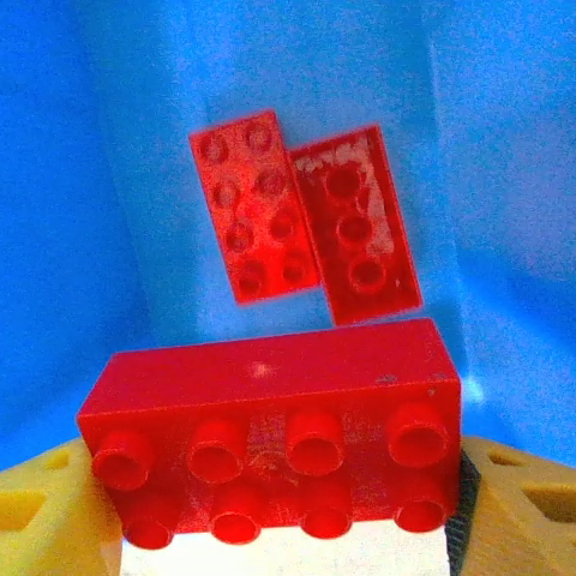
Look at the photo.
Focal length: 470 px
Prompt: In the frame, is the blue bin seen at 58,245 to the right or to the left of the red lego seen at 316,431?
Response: left

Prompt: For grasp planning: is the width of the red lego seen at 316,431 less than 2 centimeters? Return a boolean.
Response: false

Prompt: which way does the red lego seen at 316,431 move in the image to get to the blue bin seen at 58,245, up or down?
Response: up

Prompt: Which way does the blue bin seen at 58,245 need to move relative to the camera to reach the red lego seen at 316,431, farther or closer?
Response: closer

